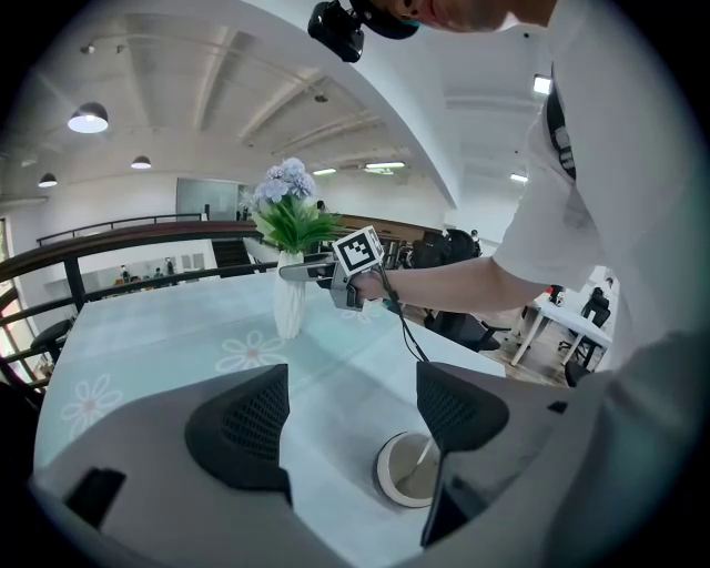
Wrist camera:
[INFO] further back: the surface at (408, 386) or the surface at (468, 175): the surface at (468, 175)
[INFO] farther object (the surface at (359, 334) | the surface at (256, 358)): the surface at (359, 334)
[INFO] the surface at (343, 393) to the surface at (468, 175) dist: 603.4 cm
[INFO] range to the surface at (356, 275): 32.4 cm
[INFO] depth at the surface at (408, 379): 34.6 cm
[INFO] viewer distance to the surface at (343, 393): 29.2 cm
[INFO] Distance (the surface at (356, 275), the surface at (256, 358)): 28.2 cm
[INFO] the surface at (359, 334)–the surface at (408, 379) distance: 18.9 cm
